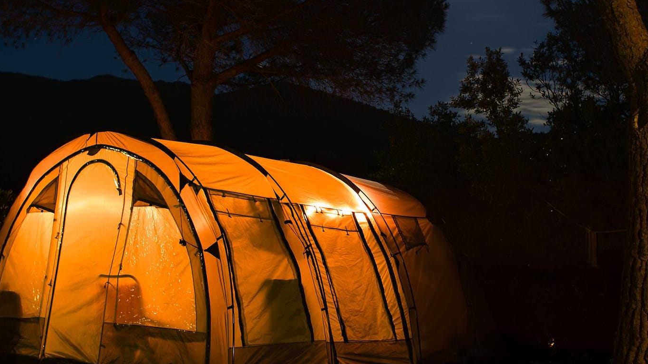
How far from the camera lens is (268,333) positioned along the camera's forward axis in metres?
6.24

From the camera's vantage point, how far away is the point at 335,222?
729 cm

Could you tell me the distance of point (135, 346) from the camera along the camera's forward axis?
647cm

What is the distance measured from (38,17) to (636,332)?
9.80 m

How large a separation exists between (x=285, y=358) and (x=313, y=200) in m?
1.60

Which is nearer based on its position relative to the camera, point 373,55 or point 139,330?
point 139,330

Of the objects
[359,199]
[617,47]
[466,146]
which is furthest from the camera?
[466,146]

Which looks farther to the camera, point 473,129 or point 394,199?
point 473,129

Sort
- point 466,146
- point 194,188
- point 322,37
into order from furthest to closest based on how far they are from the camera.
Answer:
point 466,146, point 322,37, point 194,188

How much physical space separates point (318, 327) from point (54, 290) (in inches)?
101

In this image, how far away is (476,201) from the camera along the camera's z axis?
15.1 meters

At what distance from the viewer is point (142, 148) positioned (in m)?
6.58

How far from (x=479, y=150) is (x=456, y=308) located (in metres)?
6.15

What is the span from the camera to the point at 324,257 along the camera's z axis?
270 inches

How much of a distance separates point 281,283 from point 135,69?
20.5 ft

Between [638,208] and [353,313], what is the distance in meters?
3.55

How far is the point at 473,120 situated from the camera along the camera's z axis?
46.4 feet

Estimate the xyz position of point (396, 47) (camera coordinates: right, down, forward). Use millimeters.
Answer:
(1211, -2240, 12065)

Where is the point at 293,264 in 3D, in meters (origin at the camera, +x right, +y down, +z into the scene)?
(-0.27, 0.75, 6.61)

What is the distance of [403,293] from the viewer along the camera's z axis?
7.35 metres

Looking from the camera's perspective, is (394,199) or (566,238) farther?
(566,238)

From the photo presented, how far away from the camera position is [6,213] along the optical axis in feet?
25.2

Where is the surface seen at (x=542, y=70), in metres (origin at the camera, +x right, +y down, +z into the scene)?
(4.40, -2.25, 14.42)
